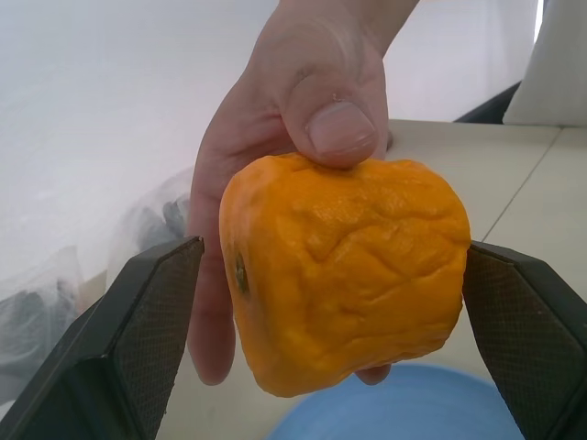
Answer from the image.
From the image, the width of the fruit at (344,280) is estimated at 6 cm.
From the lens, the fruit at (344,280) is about 8 cm away.
